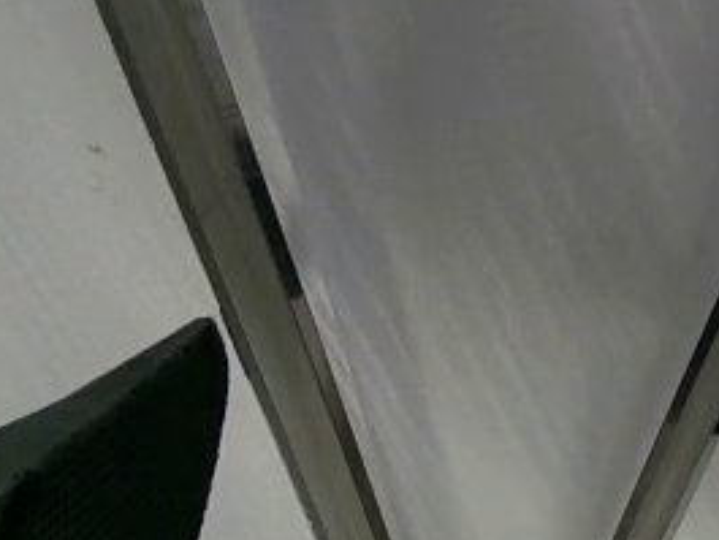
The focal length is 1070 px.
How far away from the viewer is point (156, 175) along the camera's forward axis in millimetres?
164

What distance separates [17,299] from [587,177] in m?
0.095

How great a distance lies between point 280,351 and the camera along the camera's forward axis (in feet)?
0.563

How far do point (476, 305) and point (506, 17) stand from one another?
4.4 cm

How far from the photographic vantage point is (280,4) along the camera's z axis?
0.479ft

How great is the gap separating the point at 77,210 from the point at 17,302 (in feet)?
0.072

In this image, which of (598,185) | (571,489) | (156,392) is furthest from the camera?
(571,489)

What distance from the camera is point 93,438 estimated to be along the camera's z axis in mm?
107

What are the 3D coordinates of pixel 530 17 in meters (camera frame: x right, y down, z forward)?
(0.023, -0.033, 0.138)

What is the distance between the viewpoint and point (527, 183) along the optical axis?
14.9 centimetres

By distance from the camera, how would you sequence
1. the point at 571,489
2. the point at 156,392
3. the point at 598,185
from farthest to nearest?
the point at 571,489
the point at 598,185
the point at 156,392

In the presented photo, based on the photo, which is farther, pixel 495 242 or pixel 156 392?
pixel 495 242

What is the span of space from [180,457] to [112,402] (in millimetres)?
22

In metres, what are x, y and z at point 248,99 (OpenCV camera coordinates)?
(-0.015, -0.024, 0.154)

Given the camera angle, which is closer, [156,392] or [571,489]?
[156,392]

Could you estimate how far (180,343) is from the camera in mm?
139

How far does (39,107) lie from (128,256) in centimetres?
2.6

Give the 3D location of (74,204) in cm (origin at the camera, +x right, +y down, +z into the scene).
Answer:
(-4.3, -1.0, 17.0)

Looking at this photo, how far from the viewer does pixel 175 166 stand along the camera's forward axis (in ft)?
0.529

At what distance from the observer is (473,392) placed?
0.550ft

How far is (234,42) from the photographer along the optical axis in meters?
0.150

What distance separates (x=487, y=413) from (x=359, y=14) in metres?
0.066
